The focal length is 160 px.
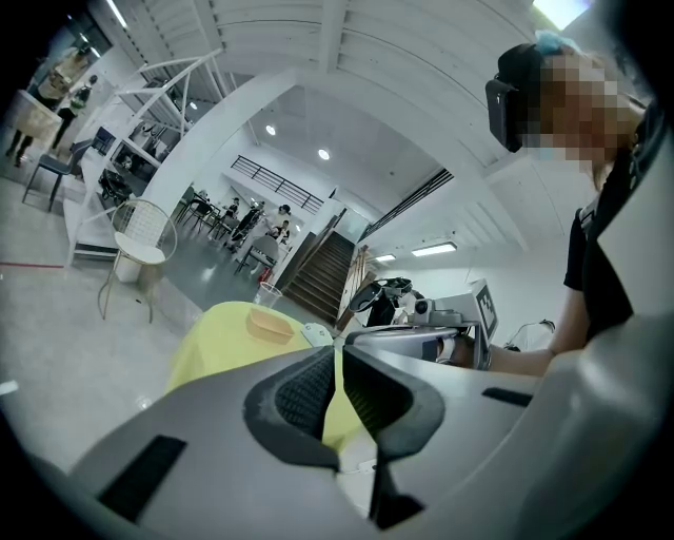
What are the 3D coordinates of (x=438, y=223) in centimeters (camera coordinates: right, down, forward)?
(180.3, -82.6, 248.5)

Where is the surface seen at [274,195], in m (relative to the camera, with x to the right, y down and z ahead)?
(-2.721, -3.225, 6.313)

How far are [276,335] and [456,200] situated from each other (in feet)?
8.18

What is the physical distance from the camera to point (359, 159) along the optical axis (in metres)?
5.58

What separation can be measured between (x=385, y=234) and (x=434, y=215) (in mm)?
1673

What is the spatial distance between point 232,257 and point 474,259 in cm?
476.7

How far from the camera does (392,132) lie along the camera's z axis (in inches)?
151.95

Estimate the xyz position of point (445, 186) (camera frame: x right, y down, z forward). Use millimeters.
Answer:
(1554, -1190, 1856)

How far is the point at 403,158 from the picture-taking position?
4514mm

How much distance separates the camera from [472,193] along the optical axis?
142.6 cm

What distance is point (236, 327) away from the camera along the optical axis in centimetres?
41.6

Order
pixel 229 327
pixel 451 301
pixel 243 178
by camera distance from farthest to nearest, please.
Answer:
1. pixel 243 178
2. pixel 229 327
3. pixel 451 301

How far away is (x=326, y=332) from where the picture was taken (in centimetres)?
65.3

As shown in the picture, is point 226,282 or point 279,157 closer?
point 226,282

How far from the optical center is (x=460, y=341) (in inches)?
5.40

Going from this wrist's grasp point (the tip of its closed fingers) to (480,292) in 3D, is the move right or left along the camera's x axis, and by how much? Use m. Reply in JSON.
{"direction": "right", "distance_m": 0.148}

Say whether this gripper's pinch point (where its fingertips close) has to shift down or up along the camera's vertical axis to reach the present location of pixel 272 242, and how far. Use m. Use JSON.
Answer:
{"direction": "up", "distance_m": 0.464}

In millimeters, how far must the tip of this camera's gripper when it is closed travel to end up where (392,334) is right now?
38

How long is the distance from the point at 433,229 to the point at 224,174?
8238 mm

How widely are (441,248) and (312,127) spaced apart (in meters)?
6.32

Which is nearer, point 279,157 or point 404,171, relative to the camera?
point 404,171

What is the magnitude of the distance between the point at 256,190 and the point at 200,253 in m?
5.11

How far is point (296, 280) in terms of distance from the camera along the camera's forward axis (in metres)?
3.38

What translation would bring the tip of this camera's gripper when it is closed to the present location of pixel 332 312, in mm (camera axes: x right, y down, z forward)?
(-102, 832, 3086)

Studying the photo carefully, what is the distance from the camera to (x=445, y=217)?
7.436 feet

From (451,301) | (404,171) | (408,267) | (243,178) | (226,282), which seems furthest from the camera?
(243,178)

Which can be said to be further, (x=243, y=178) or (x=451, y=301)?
(x=243, y=178)
